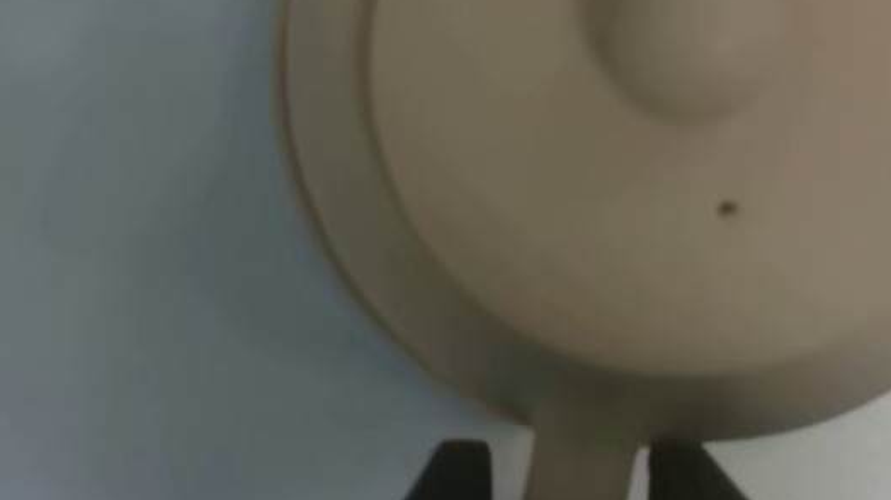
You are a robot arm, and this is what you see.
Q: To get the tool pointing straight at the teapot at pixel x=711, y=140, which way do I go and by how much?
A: Move 1.9 centimeters to the right and 3.1 centimeters up to align with the teapot at pixel x=711, y=140.
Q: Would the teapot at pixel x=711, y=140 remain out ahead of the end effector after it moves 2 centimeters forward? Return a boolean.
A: true
